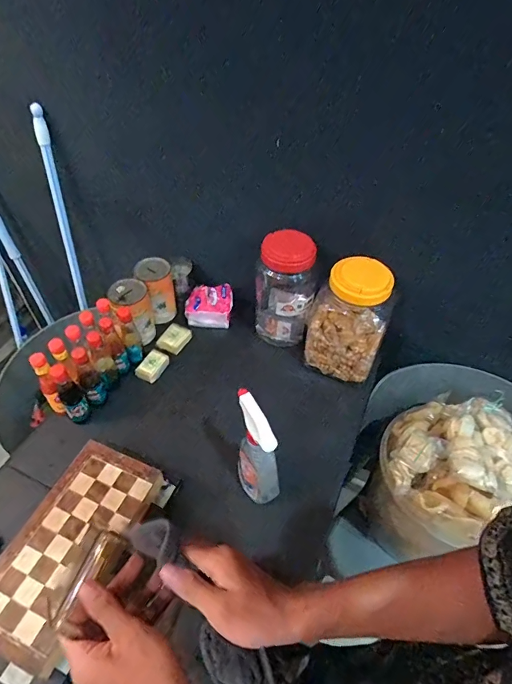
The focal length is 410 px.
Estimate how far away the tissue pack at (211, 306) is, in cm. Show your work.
Edge pixels: (184, 306), (233, 306)
Actual size ≈ 11.8 cm
Apparent size = 233 − 184 = 49 px
Distance from the camera = focal length × actual size ÷ apparent size = 410 × 11.8 ÷ 49 = 98.7 cm
